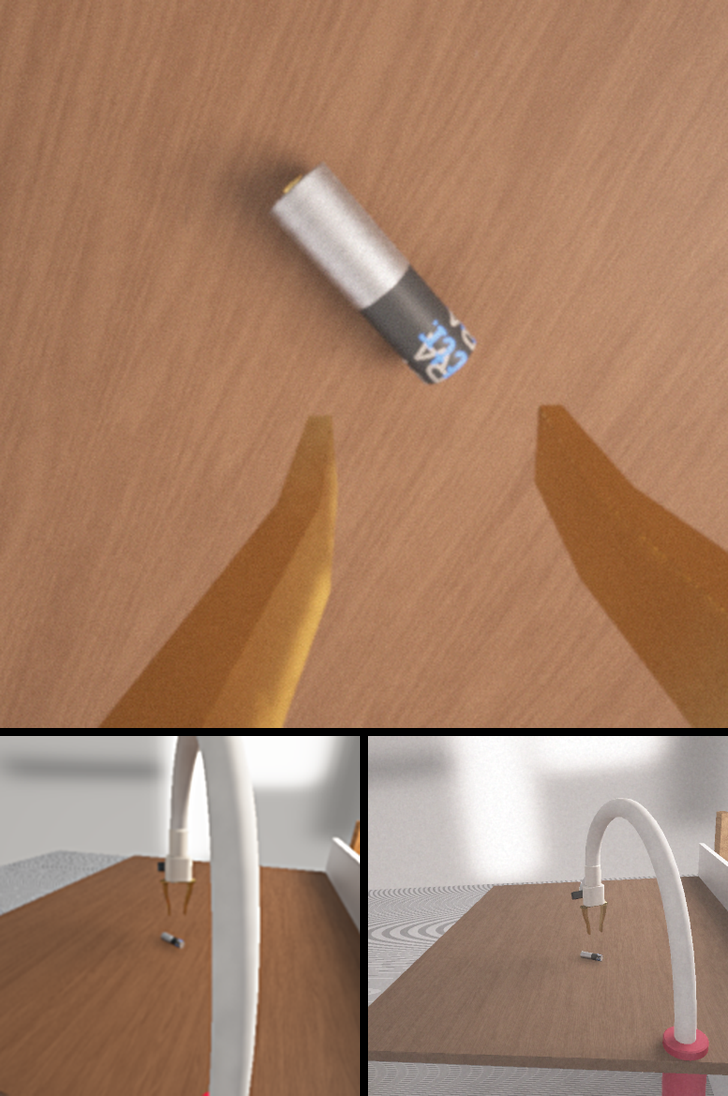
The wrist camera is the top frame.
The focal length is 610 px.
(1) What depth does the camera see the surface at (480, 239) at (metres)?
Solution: 0.187 metres.
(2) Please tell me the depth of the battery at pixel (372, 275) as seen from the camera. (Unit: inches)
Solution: 6.7 inches.
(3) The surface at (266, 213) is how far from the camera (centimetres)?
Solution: 18.6 centimetres.
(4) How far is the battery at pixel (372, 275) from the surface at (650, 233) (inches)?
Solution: 3.5 inches.
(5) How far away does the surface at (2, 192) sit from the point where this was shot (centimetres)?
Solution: 18.6 centimetres.
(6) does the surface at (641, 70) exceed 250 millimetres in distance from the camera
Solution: No.
